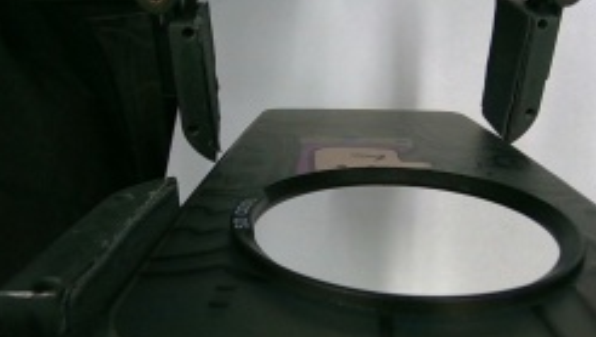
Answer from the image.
Depth to the surface at (190, 180), please. A rough figure will do. Tell me briefly.
The depth is 25 cm.
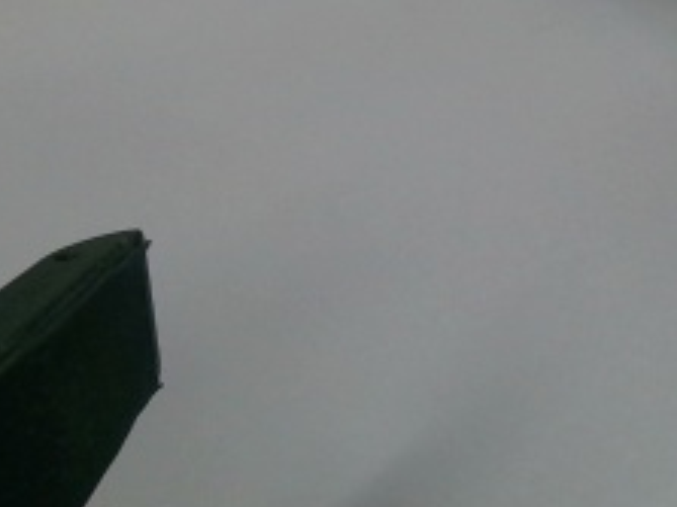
Depth to the surface at (311, 165), please. A rough figure will do. Tell me briefly.
The depth is 24 cm.
